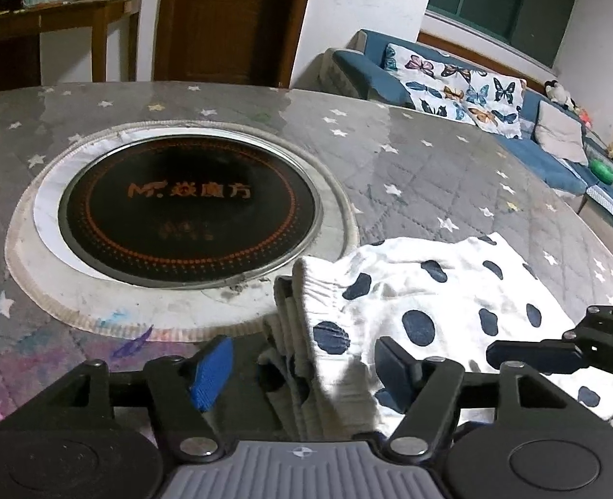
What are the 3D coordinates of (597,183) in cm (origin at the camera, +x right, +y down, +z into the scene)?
(221.8, -51.7, 203.6)

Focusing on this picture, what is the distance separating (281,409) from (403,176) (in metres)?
0.32

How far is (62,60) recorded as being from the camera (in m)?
1.65

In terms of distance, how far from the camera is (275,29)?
2063 millimetres

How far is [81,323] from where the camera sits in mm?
179

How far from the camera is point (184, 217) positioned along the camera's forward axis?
279mm

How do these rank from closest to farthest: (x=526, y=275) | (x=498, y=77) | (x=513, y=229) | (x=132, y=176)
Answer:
(x=526, y=275) < (x=132, y=176) < (x=513, y=229) < (x=498, y=77)

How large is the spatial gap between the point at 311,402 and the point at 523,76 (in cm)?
350.4

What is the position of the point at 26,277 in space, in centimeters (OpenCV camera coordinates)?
(-19.1, 1.8, 19.0)

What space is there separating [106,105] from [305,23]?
189.7 centimetres

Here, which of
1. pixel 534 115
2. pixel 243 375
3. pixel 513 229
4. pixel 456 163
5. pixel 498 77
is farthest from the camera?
pixel 534 115

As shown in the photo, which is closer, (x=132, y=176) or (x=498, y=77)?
(x=132, y=176)

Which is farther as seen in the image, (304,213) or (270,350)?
(304,213)

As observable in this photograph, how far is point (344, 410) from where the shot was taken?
0.419 ft

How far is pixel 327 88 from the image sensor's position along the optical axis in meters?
1.90

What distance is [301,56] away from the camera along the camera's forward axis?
2.03 metres

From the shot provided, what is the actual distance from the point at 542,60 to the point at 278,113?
3850 millimetres

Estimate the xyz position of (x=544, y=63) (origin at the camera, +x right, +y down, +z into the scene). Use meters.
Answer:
(2.507, -1.976, 2.802)

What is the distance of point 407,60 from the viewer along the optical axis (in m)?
1.91

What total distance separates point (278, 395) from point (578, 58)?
4.12m

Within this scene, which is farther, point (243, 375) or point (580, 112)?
point (580, 112)

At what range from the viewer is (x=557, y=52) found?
271.8 centimetres

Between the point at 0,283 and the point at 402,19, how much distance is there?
2.46 metres
